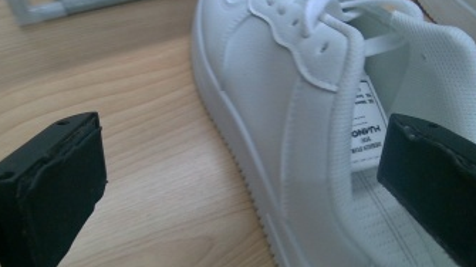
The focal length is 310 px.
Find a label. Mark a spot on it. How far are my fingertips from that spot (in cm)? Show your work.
Where the fingertips would meet: at (250, 136), depth ≈ 11.2 cm
Label: at (368, 134), depth ≈ 16.3 cm
Ahead = object depth − fingertip depth = 16.3 − 11.2 = 5.1 cm
Right of the fingertips ≈ 6.7 cm
Down from the fingertips ≈ 0.0 cm
Distance = √(ahead² + right² + down²) = √(5.1² + 6.7² + 0.0²) = 8.4 cm
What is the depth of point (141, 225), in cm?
17.0
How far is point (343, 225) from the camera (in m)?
0.114
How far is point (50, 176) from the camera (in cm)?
6.8
